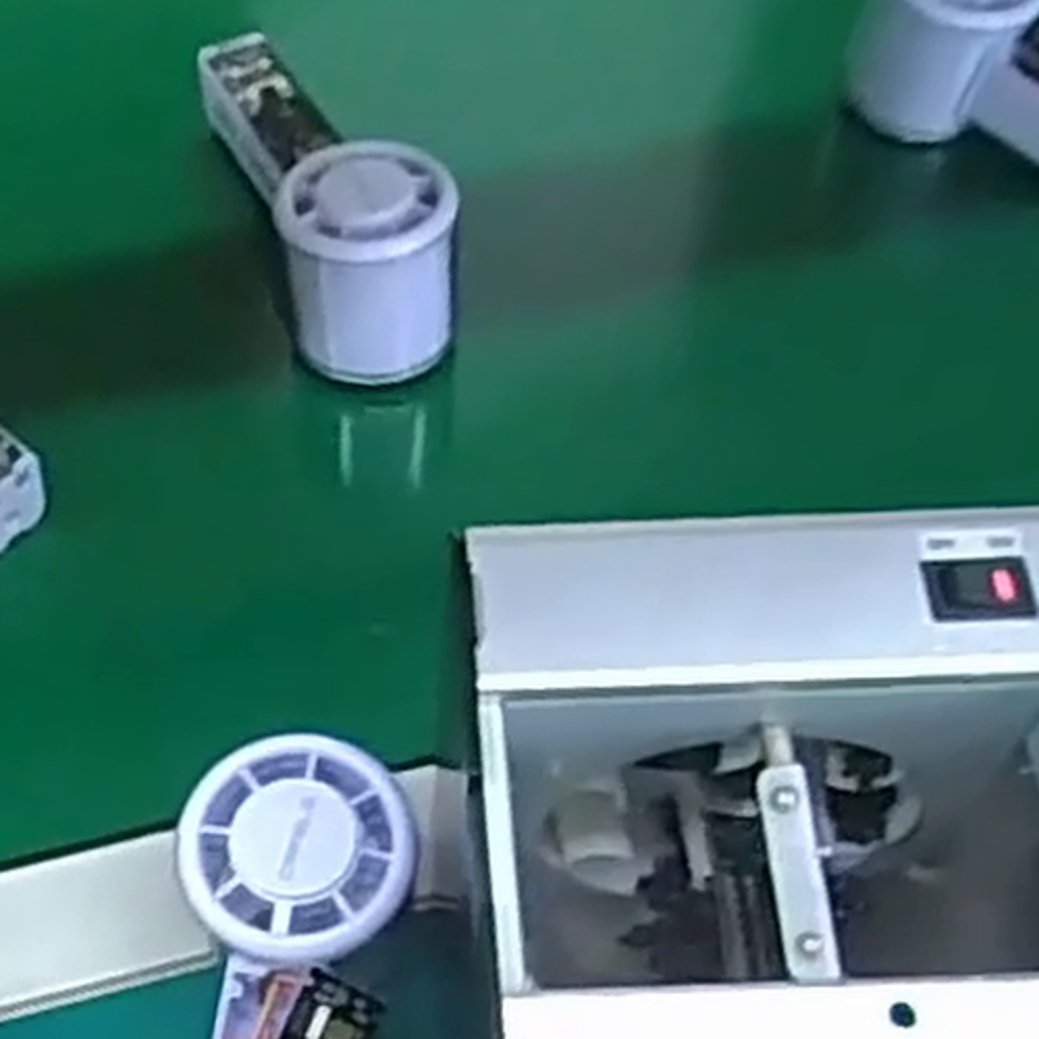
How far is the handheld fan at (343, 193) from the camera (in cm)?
56.6
